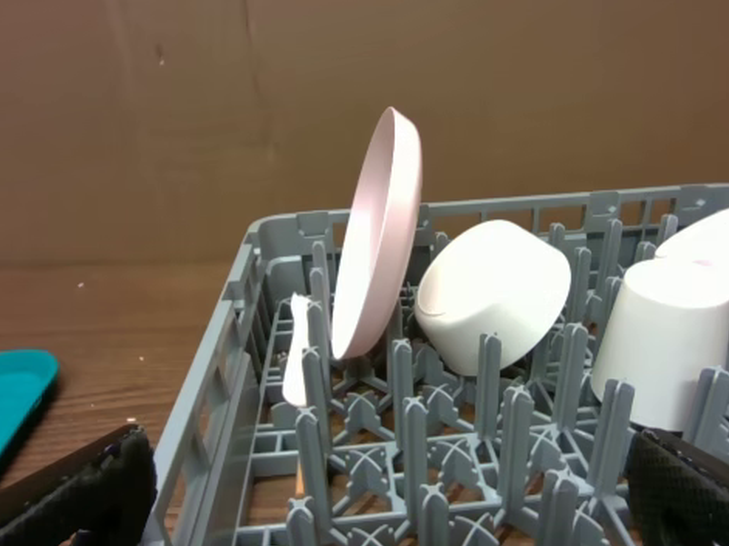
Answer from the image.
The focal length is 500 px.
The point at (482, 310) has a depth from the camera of 31.2 cm.
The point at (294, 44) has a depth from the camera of 53.4 cm.
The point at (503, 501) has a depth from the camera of 26.8 cm.
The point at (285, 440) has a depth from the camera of 33.0 cm.
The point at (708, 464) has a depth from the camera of 7.2 cm.
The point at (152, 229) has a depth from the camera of 64.1 cm.
